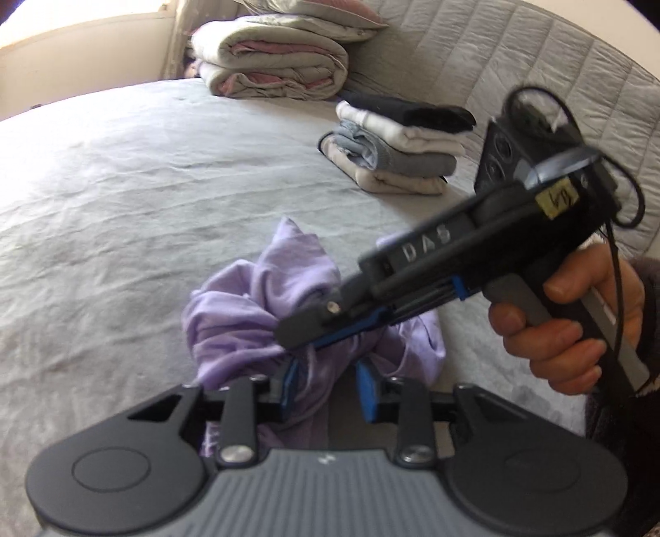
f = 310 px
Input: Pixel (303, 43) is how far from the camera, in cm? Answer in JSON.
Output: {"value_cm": 81.2}
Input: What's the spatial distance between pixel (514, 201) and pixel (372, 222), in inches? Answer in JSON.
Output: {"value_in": 11.4}
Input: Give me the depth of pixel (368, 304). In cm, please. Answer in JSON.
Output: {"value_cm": 14.5}
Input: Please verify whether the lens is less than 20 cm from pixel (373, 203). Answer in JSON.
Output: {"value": false}
